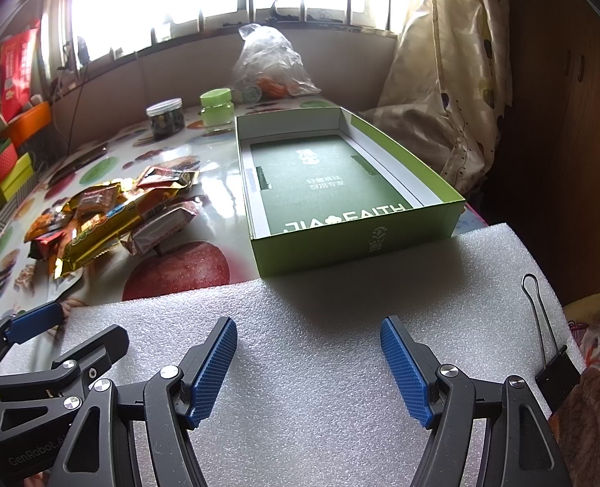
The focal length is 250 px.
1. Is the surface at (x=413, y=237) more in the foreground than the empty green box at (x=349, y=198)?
yes
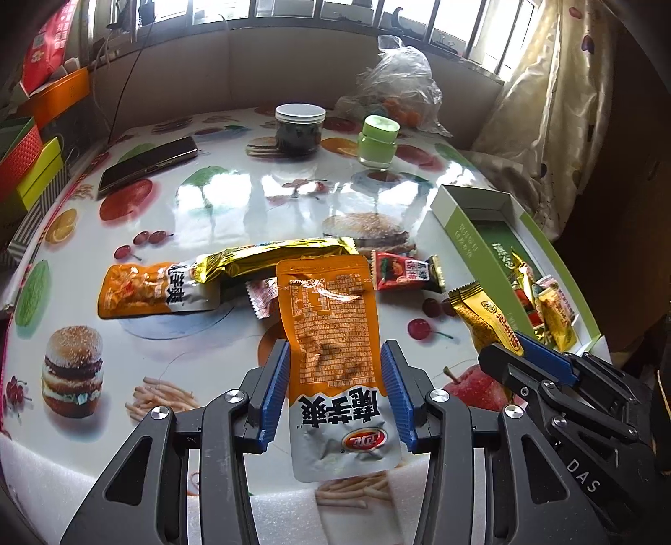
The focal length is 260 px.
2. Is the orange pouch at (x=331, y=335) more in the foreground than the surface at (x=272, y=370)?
no
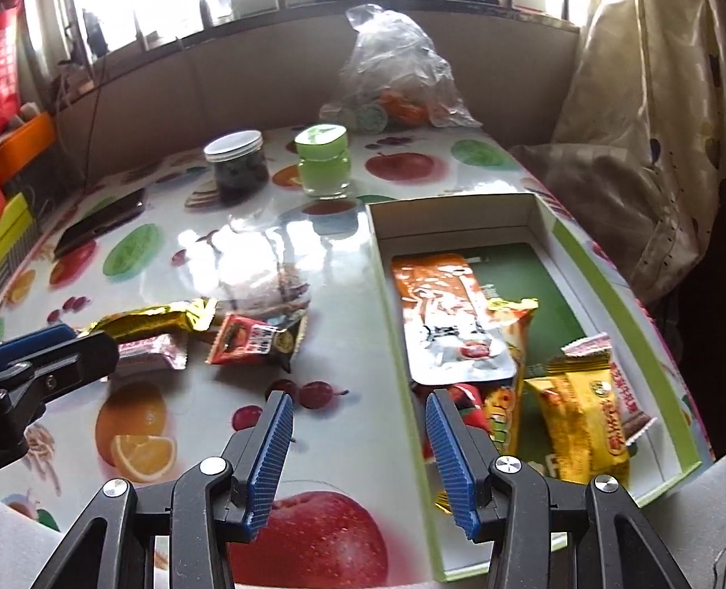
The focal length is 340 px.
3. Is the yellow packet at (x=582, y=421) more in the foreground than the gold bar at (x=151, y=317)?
yes
